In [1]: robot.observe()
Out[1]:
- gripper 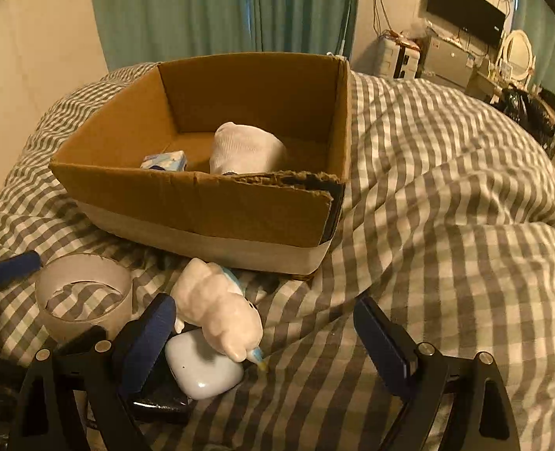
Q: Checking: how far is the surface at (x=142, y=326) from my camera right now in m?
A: 0.073 m
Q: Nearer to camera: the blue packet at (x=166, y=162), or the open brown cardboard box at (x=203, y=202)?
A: the open brown cardboard box
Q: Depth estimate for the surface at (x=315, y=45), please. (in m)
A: 1.645 m
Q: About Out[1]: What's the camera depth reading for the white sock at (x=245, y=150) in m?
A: 0.194 m
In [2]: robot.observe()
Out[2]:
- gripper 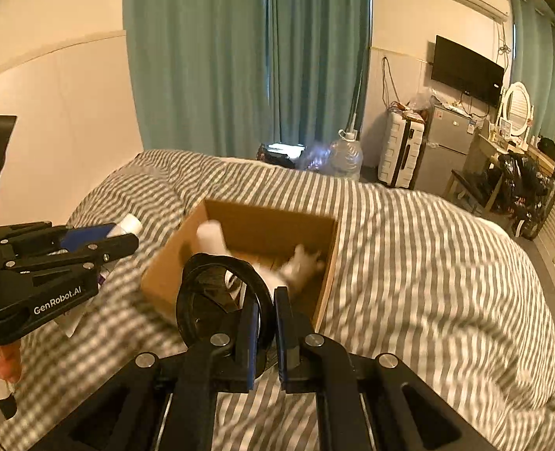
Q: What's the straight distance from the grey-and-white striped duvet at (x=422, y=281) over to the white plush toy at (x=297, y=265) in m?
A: 0.192 m
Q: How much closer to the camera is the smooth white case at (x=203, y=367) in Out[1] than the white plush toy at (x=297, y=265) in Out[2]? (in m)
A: 0.231 m
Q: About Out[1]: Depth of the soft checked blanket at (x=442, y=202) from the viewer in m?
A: 0.149 m
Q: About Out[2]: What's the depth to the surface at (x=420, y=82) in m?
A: 1.534 m
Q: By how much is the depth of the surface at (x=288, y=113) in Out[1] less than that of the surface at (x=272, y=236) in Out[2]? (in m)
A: 0.138 m
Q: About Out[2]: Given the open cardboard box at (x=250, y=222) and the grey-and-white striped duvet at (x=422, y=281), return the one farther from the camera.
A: the open cardboard box
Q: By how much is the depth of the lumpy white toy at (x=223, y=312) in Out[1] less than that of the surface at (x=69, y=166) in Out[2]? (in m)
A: 0.397 m
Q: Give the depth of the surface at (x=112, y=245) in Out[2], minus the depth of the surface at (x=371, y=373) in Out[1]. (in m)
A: 0.068 m
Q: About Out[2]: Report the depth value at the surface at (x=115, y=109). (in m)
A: 0.665 m
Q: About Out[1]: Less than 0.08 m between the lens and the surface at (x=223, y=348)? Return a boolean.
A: false
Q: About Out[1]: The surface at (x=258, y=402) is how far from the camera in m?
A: 0.120 m
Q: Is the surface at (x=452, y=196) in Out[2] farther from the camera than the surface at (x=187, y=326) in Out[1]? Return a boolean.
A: true
